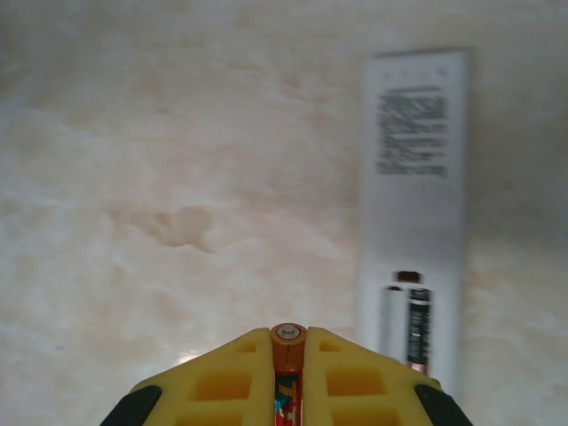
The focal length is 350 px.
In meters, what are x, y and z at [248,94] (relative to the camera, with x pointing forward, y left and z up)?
(0.209, 0.021, 0.073)

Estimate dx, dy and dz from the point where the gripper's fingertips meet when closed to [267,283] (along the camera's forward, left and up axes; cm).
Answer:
(10.8, 1.0, -0.3)

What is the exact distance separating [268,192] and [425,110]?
0.093m

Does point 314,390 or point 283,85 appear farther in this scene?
point 283,85

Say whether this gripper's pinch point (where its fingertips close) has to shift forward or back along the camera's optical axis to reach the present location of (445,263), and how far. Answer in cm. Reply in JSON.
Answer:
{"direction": "forward", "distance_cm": 6.6}

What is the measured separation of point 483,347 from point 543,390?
0.031 m

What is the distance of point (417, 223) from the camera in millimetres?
163

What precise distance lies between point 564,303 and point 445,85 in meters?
0.117

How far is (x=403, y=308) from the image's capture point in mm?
163

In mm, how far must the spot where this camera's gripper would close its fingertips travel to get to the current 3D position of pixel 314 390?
31

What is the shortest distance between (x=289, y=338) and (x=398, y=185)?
10.7 centimetres

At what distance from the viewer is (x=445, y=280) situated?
159 mm

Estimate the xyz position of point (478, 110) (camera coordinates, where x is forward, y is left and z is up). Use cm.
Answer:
(17.5, -9.9, 5.4)

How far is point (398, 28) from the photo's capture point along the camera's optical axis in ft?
0.614

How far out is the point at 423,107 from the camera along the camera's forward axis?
165 millimetres

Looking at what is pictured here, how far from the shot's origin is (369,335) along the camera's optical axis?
17.3 cm

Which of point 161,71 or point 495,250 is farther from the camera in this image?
point 161,71

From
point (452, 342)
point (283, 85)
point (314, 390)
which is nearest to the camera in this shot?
point (314, 390)

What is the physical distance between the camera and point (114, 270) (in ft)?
0.753

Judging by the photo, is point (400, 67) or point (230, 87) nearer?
point (400, 67)

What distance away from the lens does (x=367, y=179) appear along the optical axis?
17.1 centimetres

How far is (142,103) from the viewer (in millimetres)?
229

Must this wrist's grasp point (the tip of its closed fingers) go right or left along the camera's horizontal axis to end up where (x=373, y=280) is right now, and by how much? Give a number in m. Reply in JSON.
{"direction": "right", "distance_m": 0.042}

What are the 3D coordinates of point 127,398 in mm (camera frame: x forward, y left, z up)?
(61, 28, -32)

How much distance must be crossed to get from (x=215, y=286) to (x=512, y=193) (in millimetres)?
168

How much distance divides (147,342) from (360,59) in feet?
0.699

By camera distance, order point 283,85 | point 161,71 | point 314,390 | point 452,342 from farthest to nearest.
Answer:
point 161,71 > point 283,85 > point 452,342 > point 314,390
